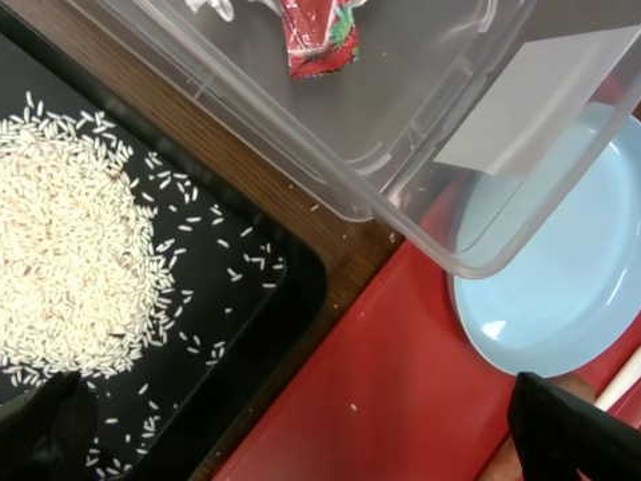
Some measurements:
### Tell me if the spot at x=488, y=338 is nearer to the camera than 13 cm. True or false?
false

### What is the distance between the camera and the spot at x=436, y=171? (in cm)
23.0

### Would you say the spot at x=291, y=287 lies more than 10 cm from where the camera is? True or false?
true

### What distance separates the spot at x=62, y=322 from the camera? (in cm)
21.0

